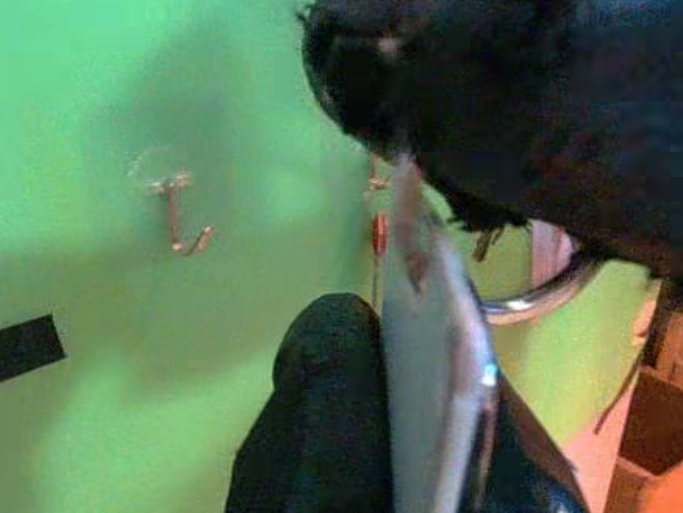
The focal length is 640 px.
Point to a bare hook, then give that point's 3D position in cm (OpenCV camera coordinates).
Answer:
[175, 204], at (-5.9, -1.8, 22.5)

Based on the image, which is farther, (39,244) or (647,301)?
(647,301)

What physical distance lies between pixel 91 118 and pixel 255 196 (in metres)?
0.070

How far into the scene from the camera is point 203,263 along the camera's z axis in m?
0.240

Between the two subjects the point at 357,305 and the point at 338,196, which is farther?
the point at 338,196

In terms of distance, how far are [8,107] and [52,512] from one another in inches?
5.83

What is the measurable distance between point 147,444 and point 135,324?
5.4 centimetres

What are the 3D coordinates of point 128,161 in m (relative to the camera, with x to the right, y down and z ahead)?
(-0.071, -0.031, 0.209)

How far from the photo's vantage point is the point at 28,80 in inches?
7.17

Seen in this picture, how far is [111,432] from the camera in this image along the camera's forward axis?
0.236 m

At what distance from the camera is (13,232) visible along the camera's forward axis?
0.632 ft

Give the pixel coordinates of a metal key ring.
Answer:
[543,279]

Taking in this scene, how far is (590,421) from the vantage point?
61.1 cm

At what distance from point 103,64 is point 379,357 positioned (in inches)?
6.20

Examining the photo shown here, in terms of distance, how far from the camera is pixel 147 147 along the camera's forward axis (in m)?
0.212

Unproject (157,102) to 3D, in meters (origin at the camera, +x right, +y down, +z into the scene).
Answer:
(-0.061, -0.051, 0.209)

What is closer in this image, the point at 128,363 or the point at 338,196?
the point at 128,363

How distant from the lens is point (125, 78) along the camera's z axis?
0.200 m

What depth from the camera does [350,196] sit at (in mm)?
285

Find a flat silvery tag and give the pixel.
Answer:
[433, 402]
